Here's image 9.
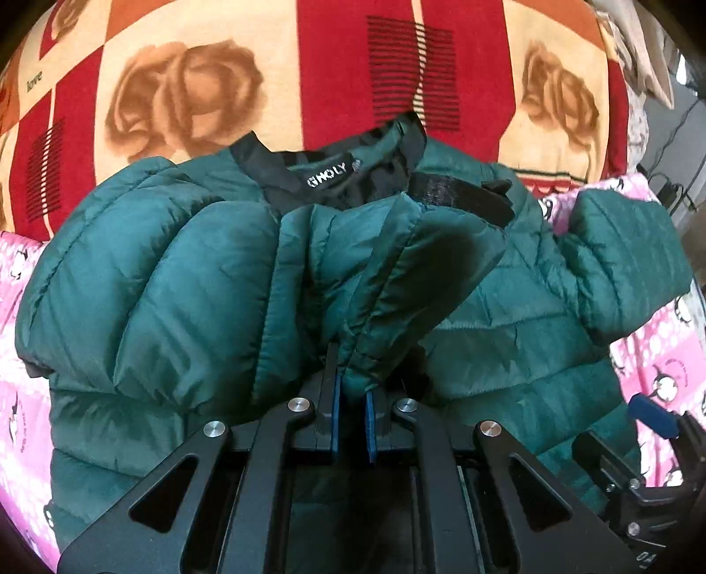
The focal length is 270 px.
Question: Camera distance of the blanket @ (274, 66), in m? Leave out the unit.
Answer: 0.194

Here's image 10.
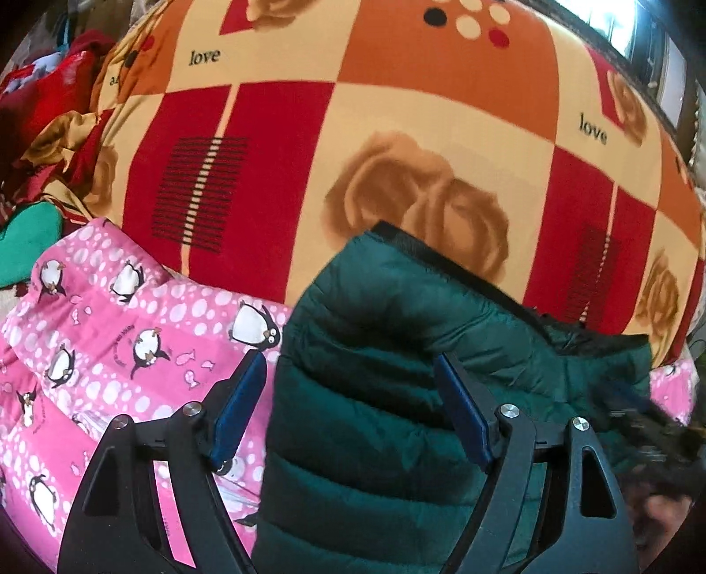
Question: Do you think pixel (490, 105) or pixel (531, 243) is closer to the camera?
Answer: pixel (490, 105)

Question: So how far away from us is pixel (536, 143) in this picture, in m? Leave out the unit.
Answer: 0.219

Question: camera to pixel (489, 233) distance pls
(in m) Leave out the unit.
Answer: 0.254

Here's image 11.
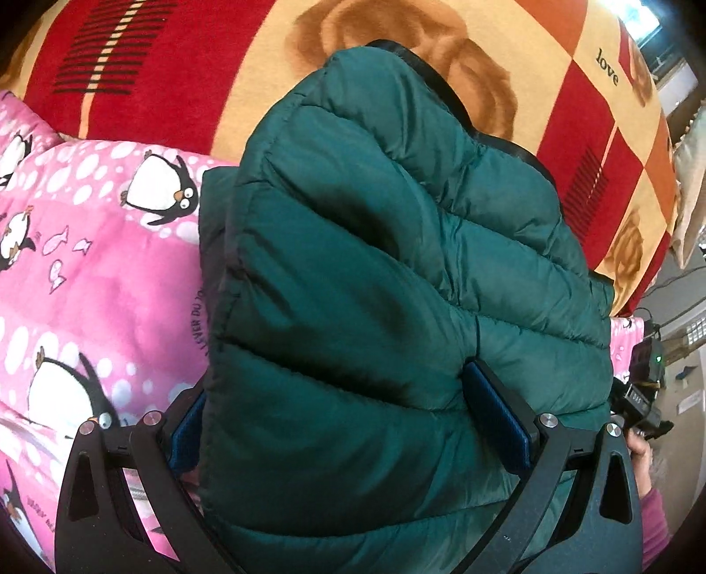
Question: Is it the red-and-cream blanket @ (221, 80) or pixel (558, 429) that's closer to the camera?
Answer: pixel (558, 429)

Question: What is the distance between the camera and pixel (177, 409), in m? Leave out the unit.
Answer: 0.069

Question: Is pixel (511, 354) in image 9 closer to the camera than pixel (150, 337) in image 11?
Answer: no

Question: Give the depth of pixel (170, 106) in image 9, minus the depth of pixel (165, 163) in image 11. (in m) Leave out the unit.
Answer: 0.058

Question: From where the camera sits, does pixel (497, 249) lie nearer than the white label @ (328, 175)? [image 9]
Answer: yes

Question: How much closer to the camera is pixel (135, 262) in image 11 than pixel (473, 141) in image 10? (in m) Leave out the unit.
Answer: 0.126

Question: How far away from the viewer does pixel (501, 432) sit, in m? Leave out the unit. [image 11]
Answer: 0.073

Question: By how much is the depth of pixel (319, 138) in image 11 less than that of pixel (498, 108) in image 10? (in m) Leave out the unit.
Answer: 0.138

